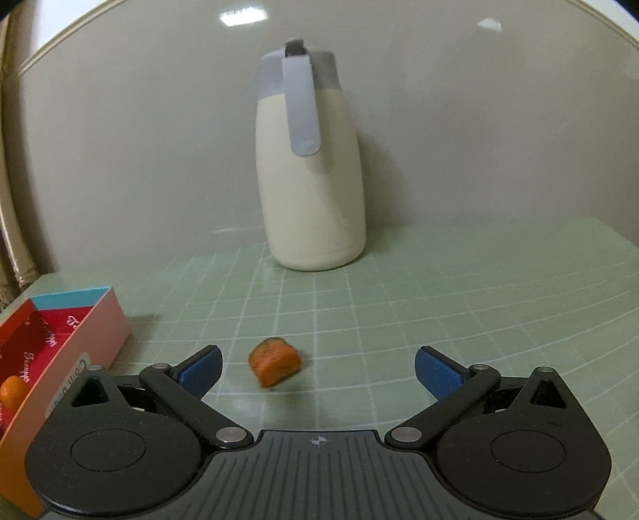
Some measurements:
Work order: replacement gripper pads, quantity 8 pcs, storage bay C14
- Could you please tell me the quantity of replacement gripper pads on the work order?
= 8 pcs
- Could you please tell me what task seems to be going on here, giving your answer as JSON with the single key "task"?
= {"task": "a gripper seems to be reaching for a small orange-brown item on the table, perhaps to pick it up"}
- how far is it the surface at 379,153 to the worktop near 439,300
[cm] Digits only.
= 26.5
- How far is the cream jug near 315,176 from where the picture was taken (cm)? Digits only.
= 29.8
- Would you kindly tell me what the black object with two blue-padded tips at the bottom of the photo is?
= It is a two-fingered gripper.
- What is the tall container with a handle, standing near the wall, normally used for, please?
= Holding and pouring drinks
